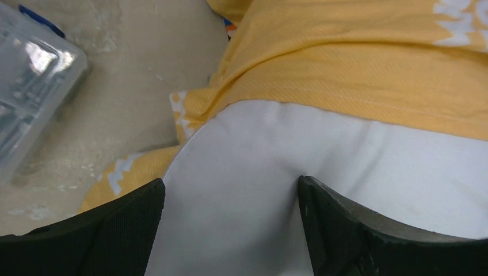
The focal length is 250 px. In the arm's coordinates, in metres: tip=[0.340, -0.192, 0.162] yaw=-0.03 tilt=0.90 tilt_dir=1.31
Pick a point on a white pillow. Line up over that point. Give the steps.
White pillow: at (411, 172)
Going straight down, the gripper lands at: (234, 180)
Error right in the image ≈ 0.100 m
Error up in the image ≈ 0.006 m
Image right, in the arm's axes = (cos(yaw), sin(yaw)) = (cos(-0.03), sin(-0.03)) = (1.000, -0.030)
Image up, in the arm's axes = (-sin(yaw), cos(yaw)) = (0.030, 1.000)
Move = error right * image right + error up * image up = 0.100 * (1.000, -0.030) + 0.006 * (0.030, 1.000) = (0.100, 0.003) m
Goal = tip + move = (0.340, -0.192) + (0.100, 0.003) = (0.440, -0.189) m
Distance to move = sqrt(0.100^2 + 0.003^2) = 0.100 m
Lined up before moving (within 0.02 m)? 0.100 >= 0.02, so no
